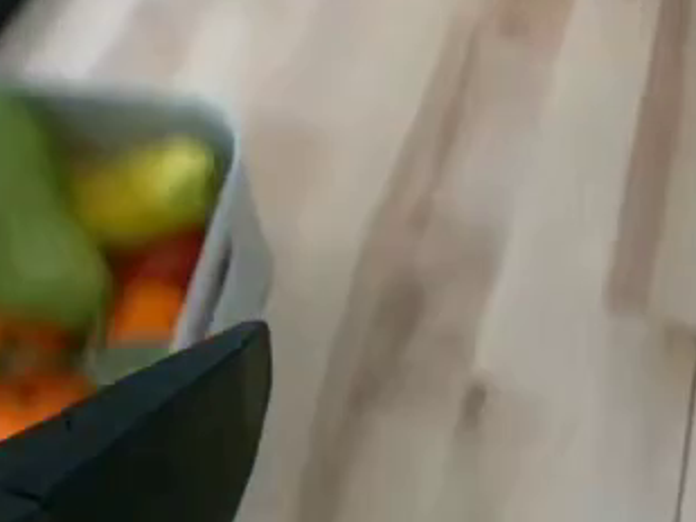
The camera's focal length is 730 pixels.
- far object the spot at pixel [616, 388] vs the spot at pixel [496, 57]: the spot at pixel [496, 57]
- far object the spot at pixel [244, 230] vs the spot at pixel [537, 156]: the spot at pixel [537, 156]
- far object the spot at pixel [88, 246] vs the spot at pixel [10, 57]: the spot at pixel [10, 57]
- the spot at pixel [435, 136] z distance from camera: 33.4 cm
- the spot at pixel [496, 57] / the spot at pixel [537, 156] distance: 6.0 cm
- Euclidean the spot at pixel [244, 230]–the spot at pixel [88, 246]: 5.2 cm
- the spot at pixel [435, 136]–the spot at pixel [616, 388] distance: 13.8 cm
